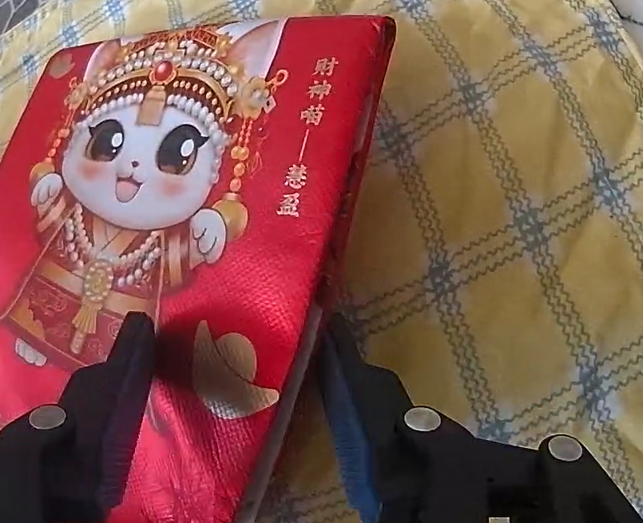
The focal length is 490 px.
**Question:** Looking at this photo, what's the depth of point <35, 350>? Round it.
**Answer:** around 13 cm

**Question:** please estimate depth for point <106, 469>
Round it.
**Answer:** around 7 cm

**Question:** How far does the camera sit from point <492, 281>? Round it.
**Answer:** around 13 cm

**Question:** What depth does the camera see point <447, 332> at? Round it.
**Answer:** around 13 cm

**Question:** Work out how far point <425, 68> is from the camera's viewpoint. Round it.
**Answer:** around 15 cm

**Question:** how much further is point <81, 298> than point <382, 379> from the cam
Round it.
**Answer:** around 4 cm

